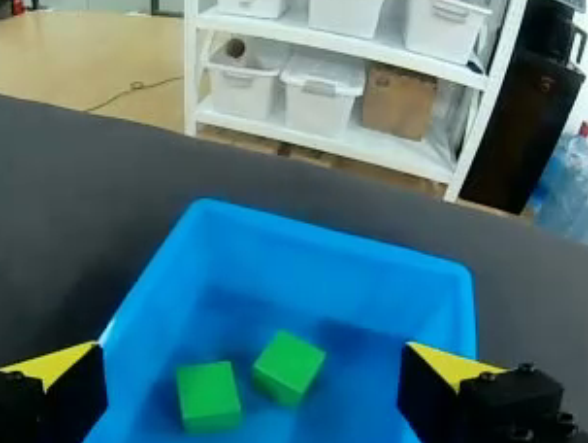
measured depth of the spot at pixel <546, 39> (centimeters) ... 119
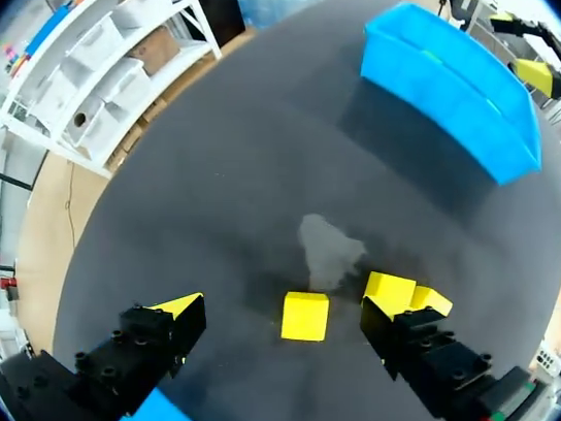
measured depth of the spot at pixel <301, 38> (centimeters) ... 24
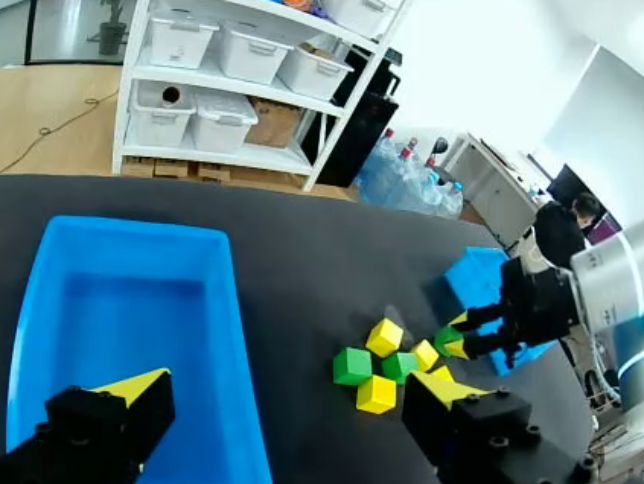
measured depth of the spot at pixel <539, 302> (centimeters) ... 30
